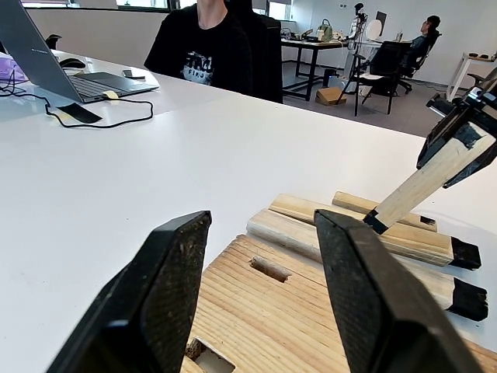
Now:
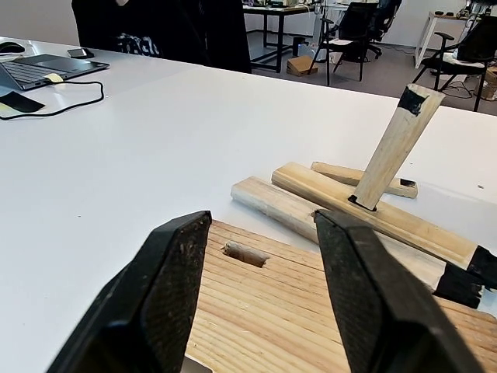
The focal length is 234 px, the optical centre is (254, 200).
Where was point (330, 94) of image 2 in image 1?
[356, 128]
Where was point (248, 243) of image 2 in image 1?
[272, 259]
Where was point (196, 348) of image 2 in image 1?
[222, 344]
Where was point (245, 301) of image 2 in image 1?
[267, 310]
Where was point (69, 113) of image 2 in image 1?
[121, 128]
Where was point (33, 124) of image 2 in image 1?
[91, 134]
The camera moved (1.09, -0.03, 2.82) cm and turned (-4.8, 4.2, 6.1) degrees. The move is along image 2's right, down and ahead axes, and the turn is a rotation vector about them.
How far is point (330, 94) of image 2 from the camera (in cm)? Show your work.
In image 1: (356, 128)
Lens distortion: small
Without the rotation = (356, 128) rotated by (4.8, -4.2, -6.1) degrees = (330, 99)
Disparity in y = 99 - 94 = 5 px, too small to triangulate
Depth by eye: about 55.3 cm
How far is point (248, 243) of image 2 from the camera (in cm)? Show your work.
In image 1: (272, 259)
Lens distortion: small
Without the rotation = (272, 259) rotated by (4.8, -4.2, -6.1) degrees = (260, 237)
Disparity in x = 260 - 248 = 12 px
Pixels from centre = 260 - 254 = 6 px
Depth = (focal length * move right - pixels from centre * move ahead) / disparity = (234 * 1.09 - 6 * 2.82) / 12 = (255.06 - 16.92) / 12 = 238.14 / 12 = 19.8 cm
